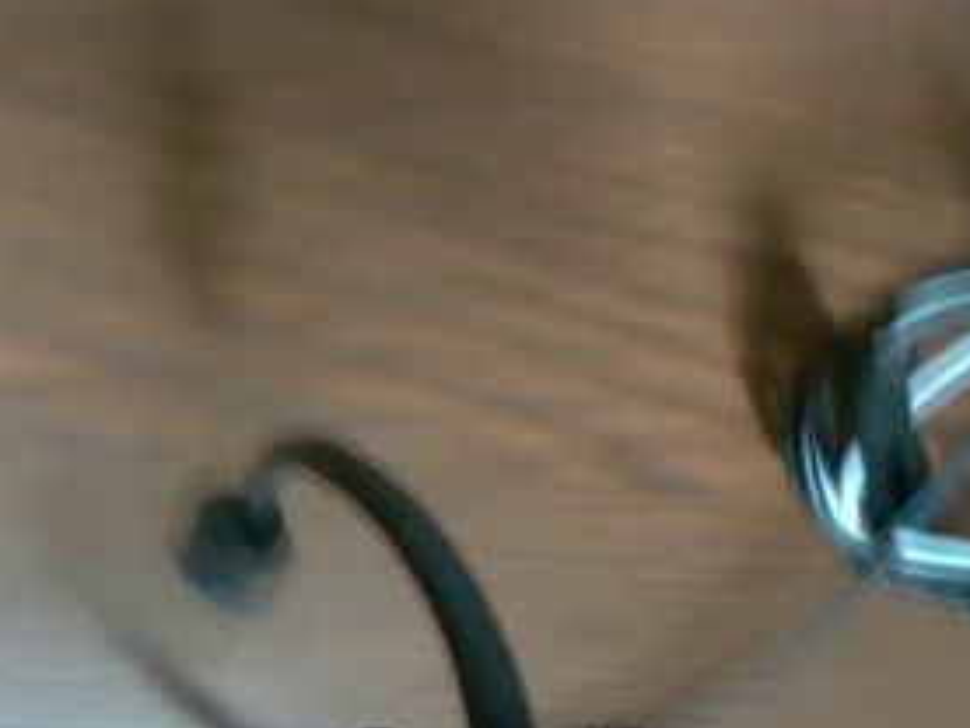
gripper aperture needed for the small black plug near <236, 533>?
About 0.022 metres, judging by the image.
Along the viewing direction, how far away is the small black plug near <236, 533>?
About 0.248 metres from the camera.
